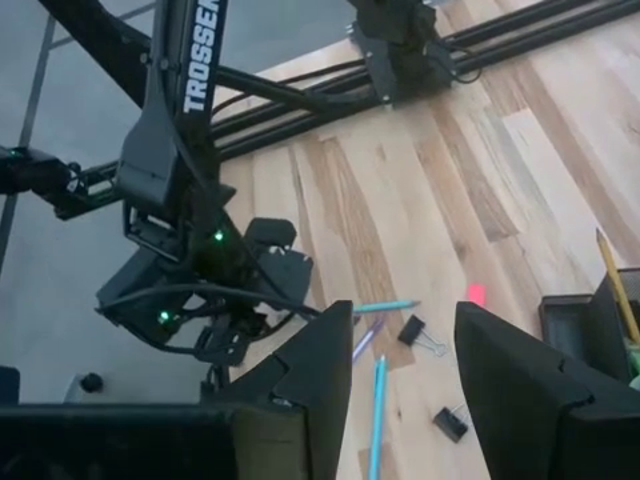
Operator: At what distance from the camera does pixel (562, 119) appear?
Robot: Estimated at 57.1 cm.
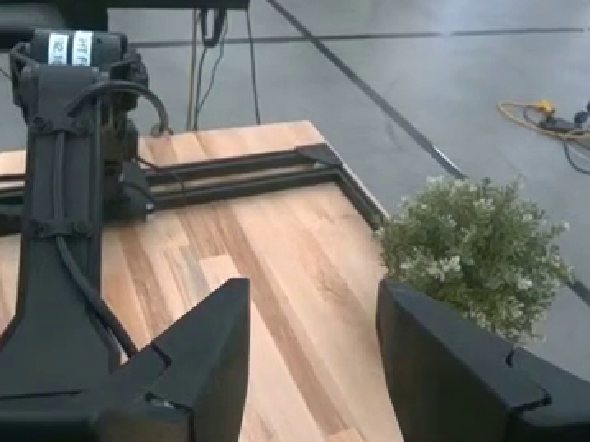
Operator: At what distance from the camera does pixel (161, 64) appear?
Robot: Estimated at 269.3 cm.
